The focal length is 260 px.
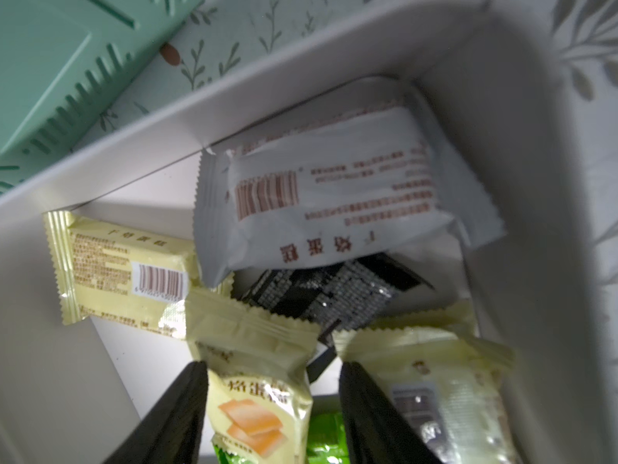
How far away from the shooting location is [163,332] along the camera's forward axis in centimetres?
10.6

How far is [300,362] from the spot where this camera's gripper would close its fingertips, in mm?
10

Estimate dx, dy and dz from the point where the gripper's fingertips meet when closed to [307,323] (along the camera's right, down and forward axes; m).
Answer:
(0.011, -0.017, 0.005)

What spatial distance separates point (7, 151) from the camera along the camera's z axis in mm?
88

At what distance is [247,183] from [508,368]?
3.72 inches

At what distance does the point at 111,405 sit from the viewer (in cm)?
12.9

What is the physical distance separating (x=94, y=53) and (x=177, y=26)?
3.3 cm

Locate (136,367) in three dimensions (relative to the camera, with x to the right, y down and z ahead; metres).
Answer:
(-0.098, 0.072, 0.137)

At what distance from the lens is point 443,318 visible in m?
0.105

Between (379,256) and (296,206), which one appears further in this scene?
(379,256)

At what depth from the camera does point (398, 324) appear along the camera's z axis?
0.107 metres

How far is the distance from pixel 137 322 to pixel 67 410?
0.178 feet

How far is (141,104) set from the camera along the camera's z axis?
107 mm

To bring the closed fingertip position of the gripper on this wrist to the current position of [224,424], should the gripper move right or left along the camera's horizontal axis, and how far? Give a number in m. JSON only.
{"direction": "left", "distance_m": 0.023}

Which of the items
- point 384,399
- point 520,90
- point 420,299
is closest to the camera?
point 520,90

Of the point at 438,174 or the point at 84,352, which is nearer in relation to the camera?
the point at 438,174

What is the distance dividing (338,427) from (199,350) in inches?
2.93

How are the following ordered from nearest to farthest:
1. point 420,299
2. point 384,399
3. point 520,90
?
1. point 520,90
2. point 384,399
3. point 420,299

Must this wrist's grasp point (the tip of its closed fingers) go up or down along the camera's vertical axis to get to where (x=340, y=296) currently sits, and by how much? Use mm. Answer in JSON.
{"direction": "up", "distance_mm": 27}

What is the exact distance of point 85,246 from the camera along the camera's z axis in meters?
0.104

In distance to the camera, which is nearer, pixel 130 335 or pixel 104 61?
pixel 104 61

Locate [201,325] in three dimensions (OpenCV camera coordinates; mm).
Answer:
(-41, 33, 94)

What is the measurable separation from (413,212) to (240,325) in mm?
69

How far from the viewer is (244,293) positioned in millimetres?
109

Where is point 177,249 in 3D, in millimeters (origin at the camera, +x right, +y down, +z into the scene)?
(-57, 7, 105)

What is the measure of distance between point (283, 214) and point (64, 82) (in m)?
0.093

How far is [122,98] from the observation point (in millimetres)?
106
